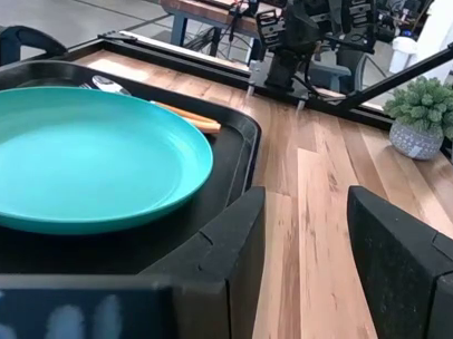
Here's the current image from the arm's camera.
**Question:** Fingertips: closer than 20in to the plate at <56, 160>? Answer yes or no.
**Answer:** yes

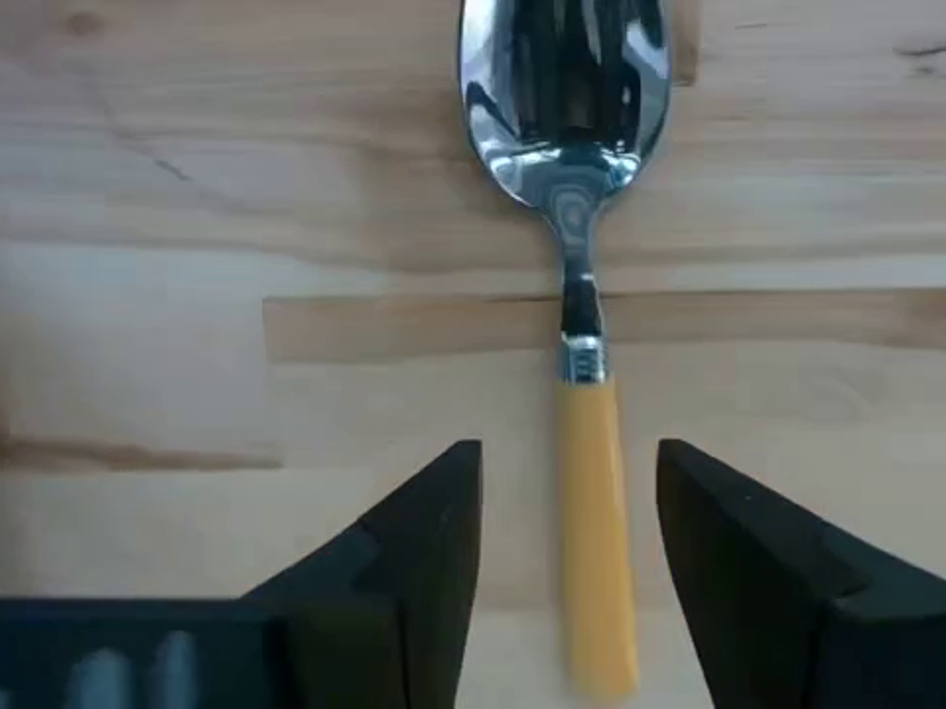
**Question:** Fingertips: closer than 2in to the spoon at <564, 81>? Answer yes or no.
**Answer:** no

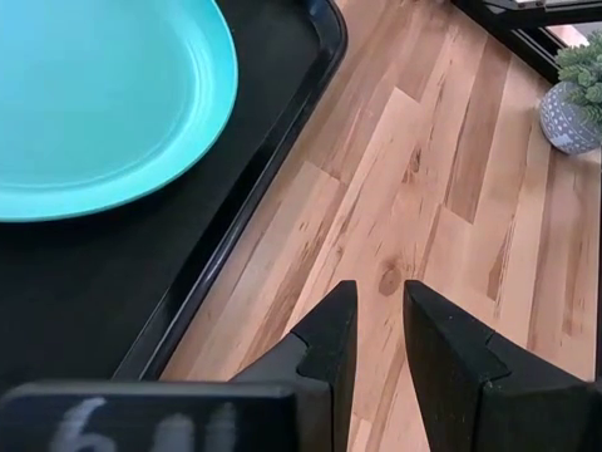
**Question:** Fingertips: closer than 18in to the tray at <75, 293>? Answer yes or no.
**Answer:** yes

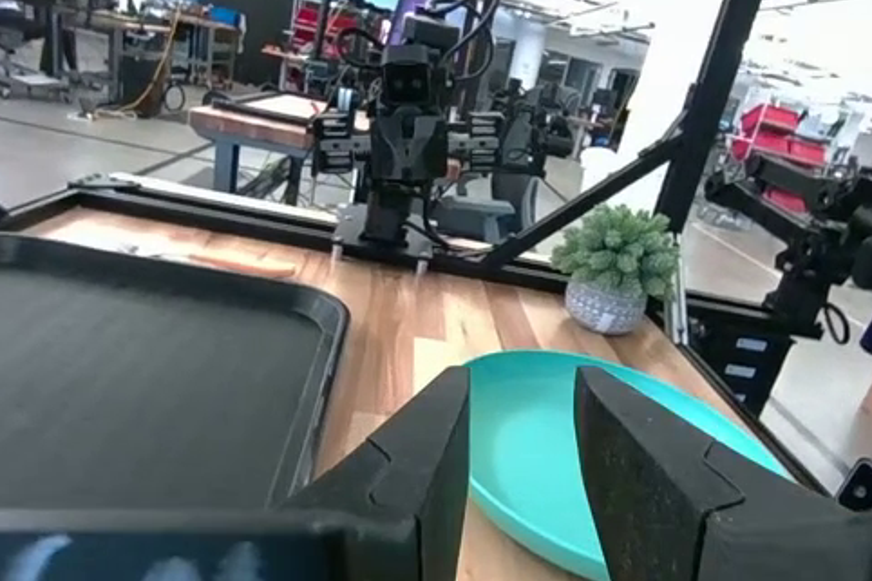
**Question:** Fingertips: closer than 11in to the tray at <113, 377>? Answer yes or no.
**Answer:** no

